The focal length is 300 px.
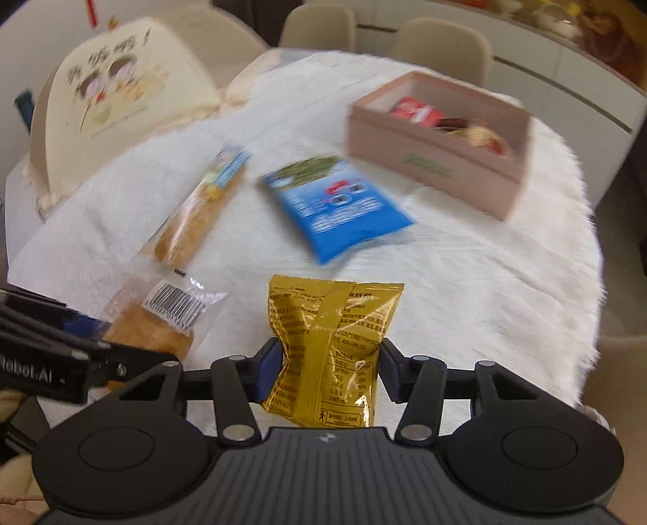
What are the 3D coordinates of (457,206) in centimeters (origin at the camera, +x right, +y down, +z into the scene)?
(13.3, -6.8, 28.5)

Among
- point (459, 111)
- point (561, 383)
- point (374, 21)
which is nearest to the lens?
point (561, 383)

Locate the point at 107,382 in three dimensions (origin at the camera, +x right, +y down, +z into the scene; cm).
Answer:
(-9.1, 4.6, 9.4)

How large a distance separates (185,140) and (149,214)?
0.159 meters

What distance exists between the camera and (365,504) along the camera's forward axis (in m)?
0.038

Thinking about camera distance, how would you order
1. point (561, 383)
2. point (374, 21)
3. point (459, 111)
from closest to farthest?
point (561, 383), point (459, 111), point (374, 21)

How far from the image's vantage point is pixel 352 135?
318mm

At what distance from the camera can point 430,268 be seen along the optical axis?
24.3 centimetres

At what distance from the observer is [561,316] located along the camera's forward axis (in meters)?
0.210

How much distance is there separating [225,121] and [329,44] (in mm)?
1106

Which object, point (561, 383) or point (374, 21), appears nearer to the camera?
point (561, 383)

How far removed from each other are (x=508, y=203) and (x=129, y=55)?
61.9 cm

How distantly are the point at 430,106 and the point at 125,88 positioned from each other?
0.512 meters

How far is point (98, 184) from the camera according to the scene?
342 millimetres

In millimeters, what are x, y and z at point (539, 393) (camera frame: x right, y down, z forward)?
(58, 33, 63)

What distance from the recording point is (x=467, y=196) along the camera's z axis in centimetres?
28.4

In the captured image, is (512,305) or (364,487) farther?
(512,305)

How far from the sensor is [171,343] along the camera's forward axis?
0.448 ft

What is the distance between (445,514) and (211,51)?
950 millimetres

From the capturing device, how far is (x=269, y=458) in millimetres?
49

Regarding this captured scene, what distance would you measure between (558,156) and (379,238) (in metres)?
0.389

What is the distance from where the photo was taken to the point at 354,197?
0.266 m
